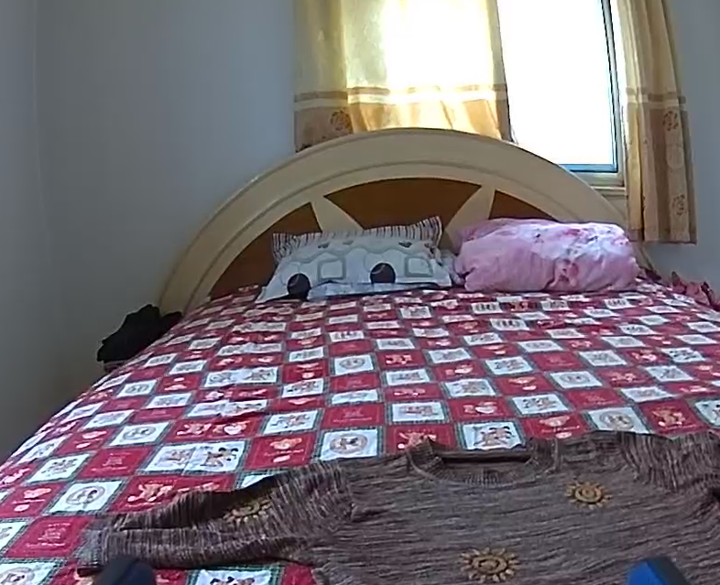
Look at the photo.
### How far away from the viewer does the surface at (34, 467) sit (m)? Answer in JSON.
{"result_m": 0.72}

### Quick one: depth of the surface at (157, 146) (m)? Answer in JSON.
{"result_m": 2.05}

### Give me the range from the camera to the surface at (698, 28). Use m. Answer in JSON.
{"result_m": 1.89}

### What depth would a depth sensor at the camera report for the surface at (133, 20) (m)? Answer in JSON.
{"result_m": 1.96}

### What's the depth of the surface at (385, 180) in this frame (m)? Answer in JSON.
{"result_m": 2.00}

### For this image, determine the depth of the surface at (694, 138). Use m. Answer in JSON.
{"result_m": 1.97}

### The surface at (698, 28) to the surface at (694, 138), how far (m)? Answer in JSON.
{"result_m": 0.51}

### How far apart, point to point, are the surface at (157, 146) and the surface at (133, 20) (m)? Answer in JSON.
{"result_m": 0.57}

